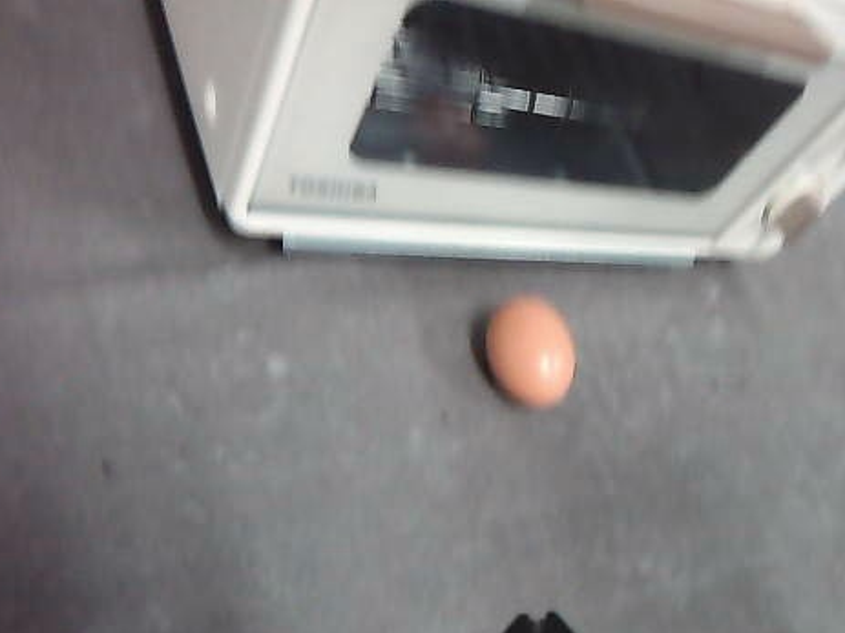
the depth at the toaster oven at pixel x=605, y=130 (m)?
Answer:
0.398 m.
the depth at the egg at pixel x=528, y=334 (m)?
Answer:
0.410 m.
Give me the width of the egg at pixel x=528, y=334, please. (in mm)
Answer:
44 mm.
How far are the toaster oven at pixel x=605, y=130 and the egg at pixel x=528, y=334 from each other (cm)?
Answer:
10.4 cm.
